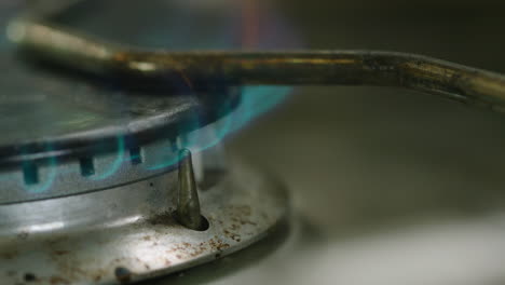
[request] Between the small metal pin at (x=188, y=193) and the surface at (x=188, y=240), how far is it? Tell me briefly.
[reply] Best guess: 10 millimetres.
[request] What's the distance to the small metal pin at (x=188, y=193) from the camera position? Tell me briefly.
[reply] The small metal pin at (x=188, y=193) sits about 218 millimetres away.
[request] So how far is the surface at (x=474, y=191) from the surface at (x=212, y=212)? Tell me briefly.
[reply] About 84 millimetres apart.
